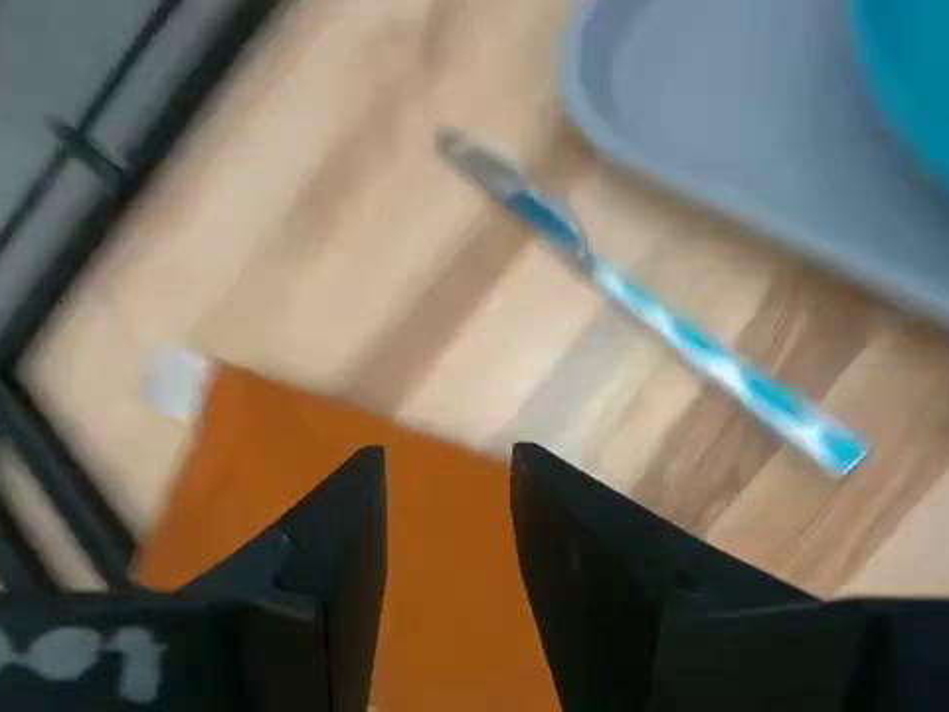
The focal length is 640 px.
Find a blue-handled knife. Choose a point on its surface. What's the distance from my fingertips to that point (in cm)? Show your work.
Where the fingertips would meet: at (455, 474), depth ≈ 11.0 cm
Blue-handled knife: at (651, 315), depth ≈ 27.7 cm
Ahead = object depth - fingertip depth = 27.7 - 11.0 = 16.7 cm
Right of the fingertips ≈ 10.1 cm
Down from the fingertips ≈ -3.9 cm
Distance = √(ahead² + right² + down²) = √(16.7² + 10.1² + (-3.9)²) = 19.9 cm
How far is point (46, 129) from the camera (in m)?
1.908
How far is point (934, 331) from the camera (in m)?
0.238
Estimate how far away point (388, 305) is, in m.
0.330
